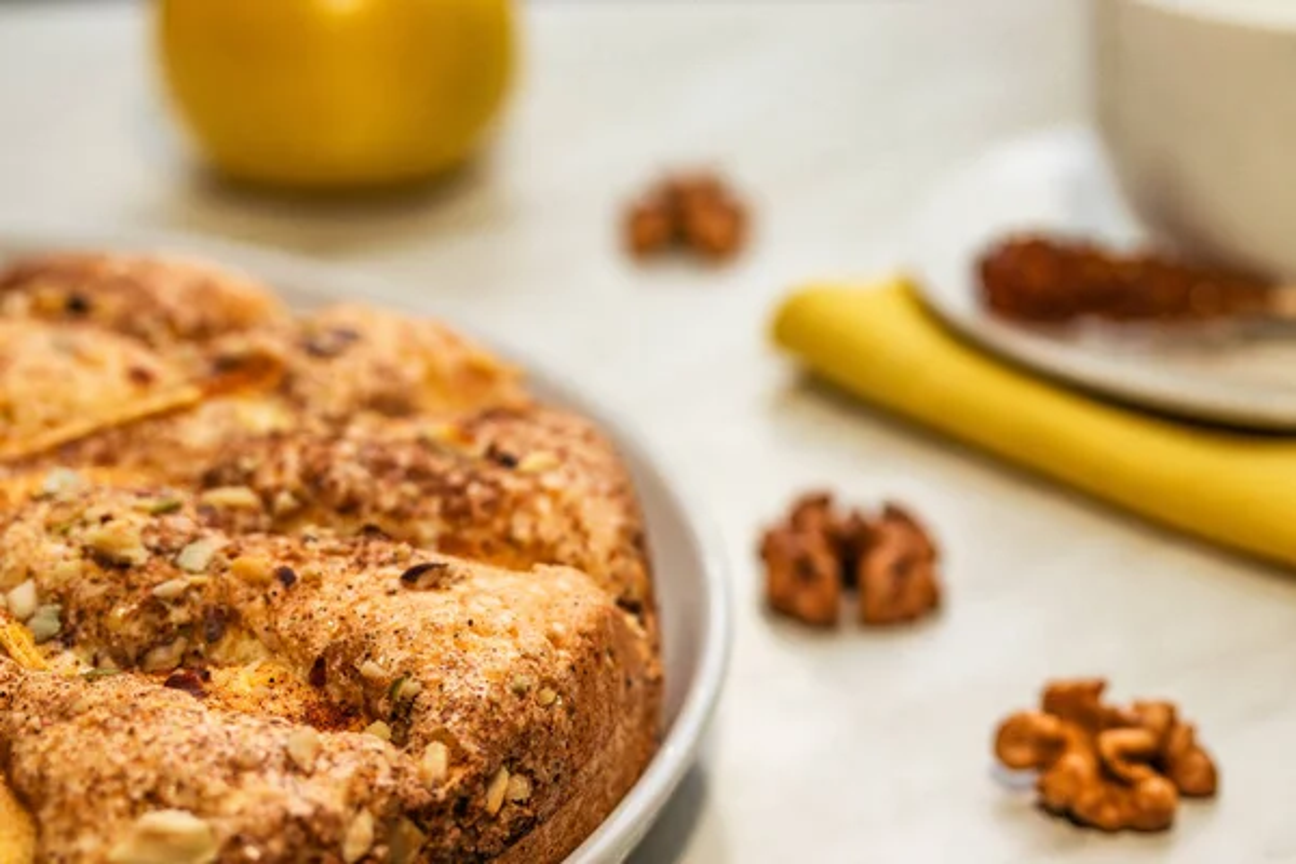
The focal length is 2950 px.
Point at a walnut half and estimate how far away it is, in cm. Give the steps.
Location: (1107, 759)
Opposite edges: (999, 729), (1217, 787)
Span in the image = sqrt((1217 - 999)^2 + (787 - 729)^2) = 226 px
Actual span: about 3.0 cm
Distance = focal length * actual span / span in the image = 2950 * 3.0 / 226 = 39.2 cm
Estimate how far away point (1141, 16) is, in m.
0.472
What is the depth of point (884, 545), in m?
0.438
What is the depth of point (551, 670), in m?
0.347
